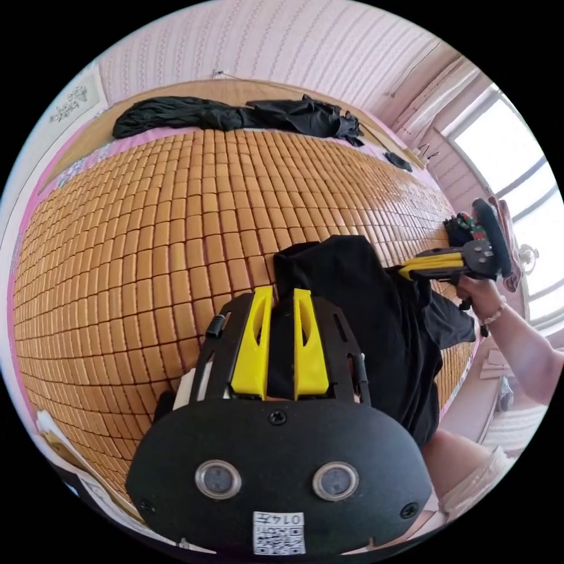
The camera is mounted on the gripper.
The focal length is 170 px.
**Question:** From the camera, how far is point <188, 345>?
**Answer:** Approx. 18.9 centimetres

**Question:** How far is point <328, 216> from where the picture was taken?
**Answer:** Approx. 32.0 centimetres

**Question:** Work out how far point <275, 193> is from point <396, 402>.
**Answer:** Approx. 50.0 centimetres

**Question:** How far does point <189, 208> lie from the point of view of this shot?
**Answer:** Approx. 23.8 centimetres

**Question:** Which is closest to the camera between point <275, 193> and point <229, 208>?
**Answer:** Point <229, 208>

